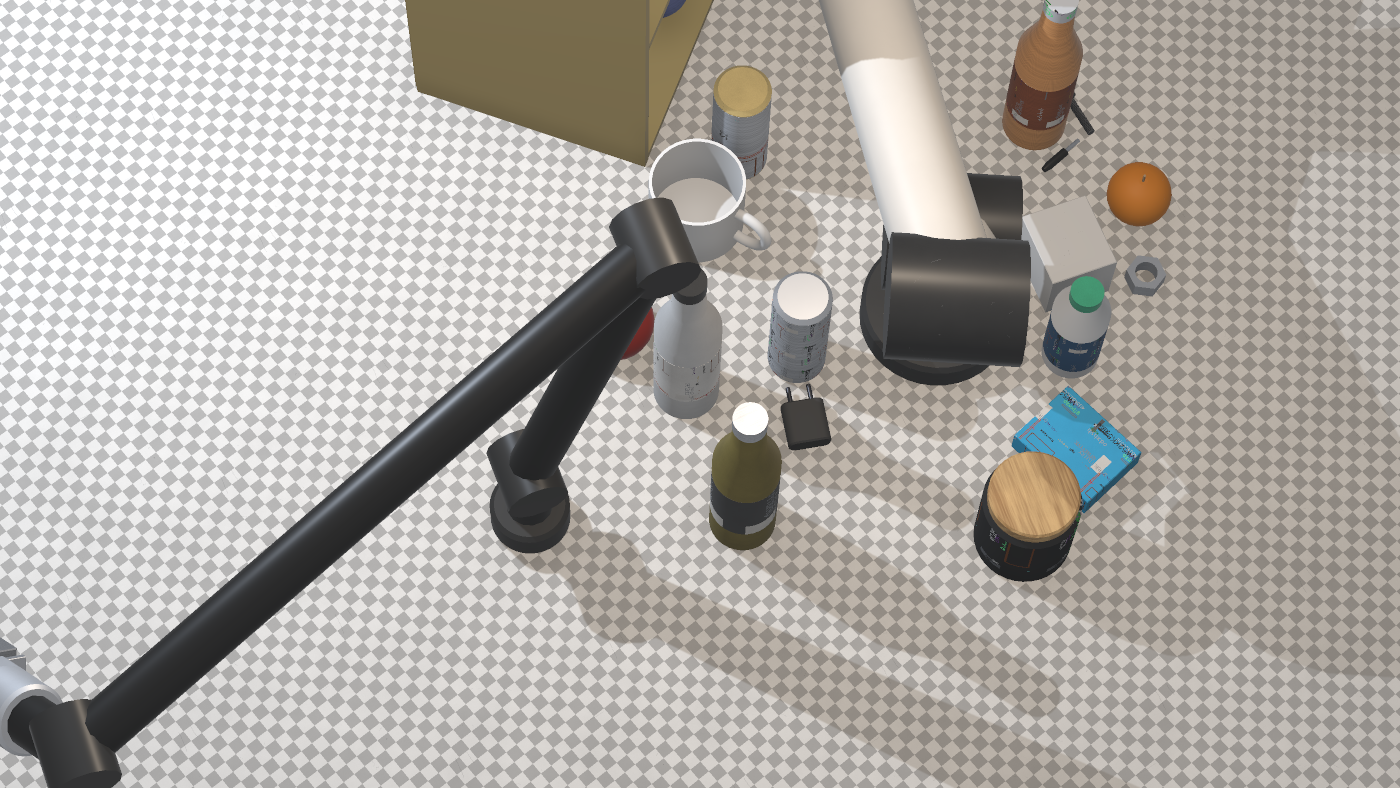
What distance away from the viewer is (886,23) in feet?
9.60

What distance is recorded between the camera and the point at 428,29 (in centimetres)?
306.1

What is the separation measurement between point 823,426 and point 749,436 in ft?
0.80

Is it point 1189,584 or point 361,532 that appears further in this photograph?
point 1189,584

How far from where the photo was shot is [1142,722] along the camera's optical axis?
2947mm

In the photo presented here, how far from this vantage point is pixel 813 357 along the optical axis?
302.1 cm

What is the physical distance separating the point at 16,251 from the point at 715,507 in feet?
2.31

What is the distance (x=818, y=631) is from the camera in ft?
9.76

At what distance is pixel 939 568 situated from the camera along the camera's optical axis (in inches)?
118.13

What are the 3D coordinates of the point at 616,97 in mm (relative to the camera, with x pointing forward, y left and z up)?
(3049, 76, 269)

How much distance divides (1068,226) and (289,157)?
730mm

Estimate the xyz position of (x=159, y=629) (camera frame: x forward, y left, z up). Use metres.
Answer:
(2.965, 0.477, -0.208)

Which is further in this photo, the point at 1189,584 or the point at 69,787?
the point at 1189,584

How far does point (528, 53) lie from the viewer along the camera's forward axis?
3.03 metres

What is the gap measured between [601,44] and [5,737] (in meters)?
0.83

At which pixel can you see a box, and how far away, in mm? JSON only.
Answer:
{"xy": [1066, 248], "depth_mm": 3059}

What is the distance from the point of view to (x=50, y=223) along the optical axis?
3.12 meters
